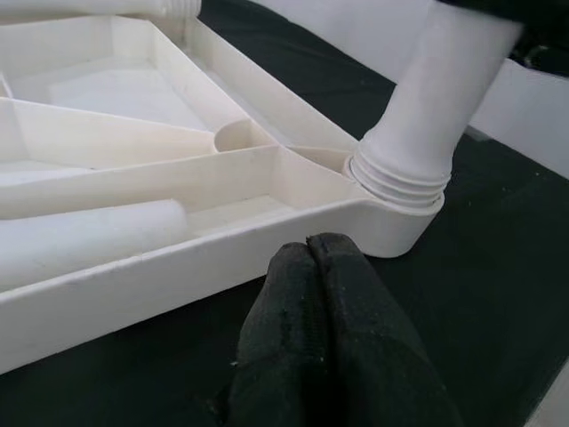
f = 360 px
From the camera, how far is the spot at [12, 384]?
roughly 126 millimeters
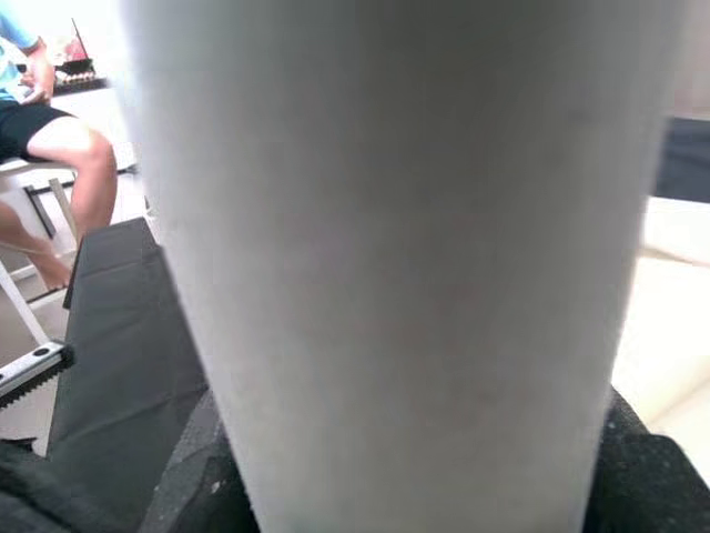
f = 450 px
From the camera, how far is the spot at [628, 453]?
roughly 63 millimeters
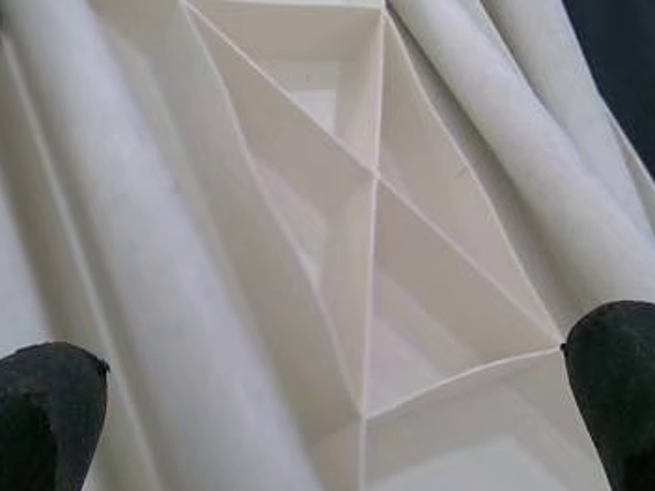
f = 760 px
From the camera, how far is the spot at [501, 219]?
roughly 328 millimeters
